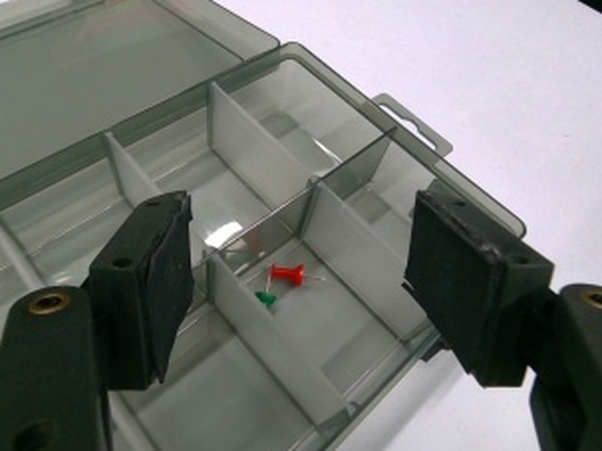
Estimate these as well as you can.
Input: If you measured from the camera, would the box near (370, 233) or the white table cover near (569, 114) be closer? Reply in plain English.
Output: The box is the nearer one.
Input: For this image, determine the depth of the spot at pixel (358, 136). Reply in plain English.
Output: Maybe 0.199m.
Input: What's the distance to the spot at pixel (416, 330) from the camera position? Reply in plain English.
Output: Somewhere near 0.162m.
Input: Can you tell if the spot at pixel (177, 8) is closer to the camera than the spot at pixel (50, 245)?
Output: No
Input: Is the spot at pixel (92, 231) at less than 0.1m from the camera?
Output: No
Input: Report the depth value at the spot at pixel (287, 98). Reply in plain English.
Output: It's 0.224m away.
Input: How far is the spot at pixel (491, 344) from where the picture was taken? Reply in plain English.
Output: It's roughly 0.069m from the lens.
